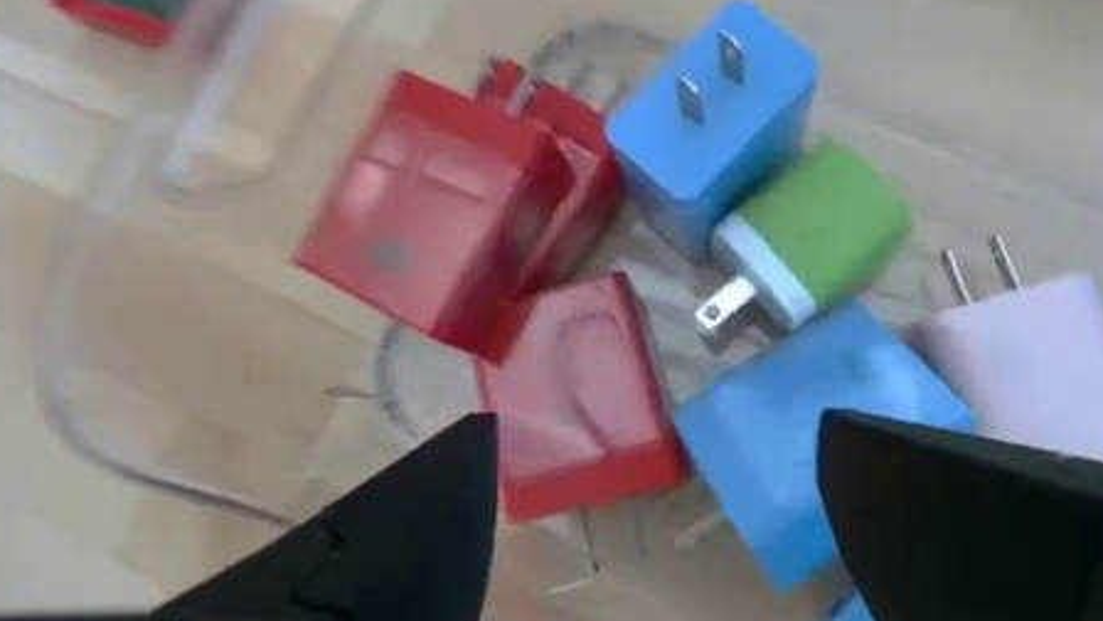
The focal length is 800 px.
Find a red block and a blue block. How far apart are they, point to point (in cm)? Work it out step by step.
Red block: pixel (565, 375), depth: about 19.8 cm
Blue block: pixel (697, 166), depth: about 17.9 cm
Difference across the image: about 5.7 cm
Depth difference = 19.8 - 17.9 = 1.9 cm
Distance = sqrt(difference across the image^2 + depth difference^2) = sqrt(5.7^2 + 1.9^2) = 6.0 cm
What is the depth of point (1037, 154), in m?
0.222
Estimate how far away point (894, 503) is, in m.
0.085
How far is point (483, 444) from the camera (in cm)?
9.5
